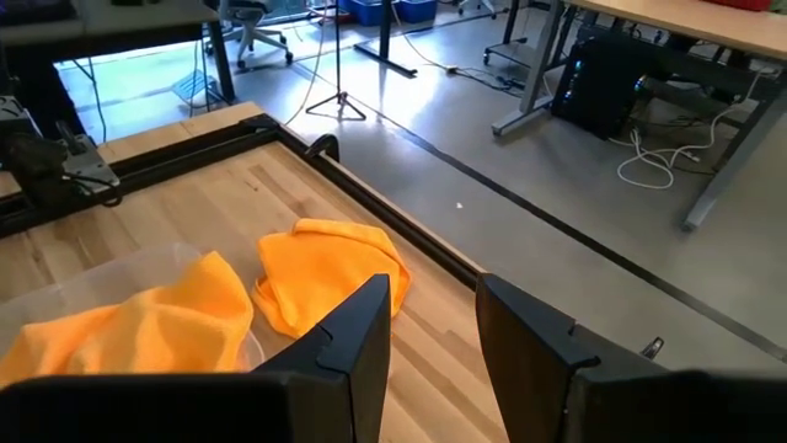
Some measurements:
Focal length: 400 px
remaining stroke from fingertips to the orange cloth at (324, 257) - 14.7 in
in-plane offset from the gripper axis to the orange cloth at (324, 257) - left 4.4 in; down 6.8 in
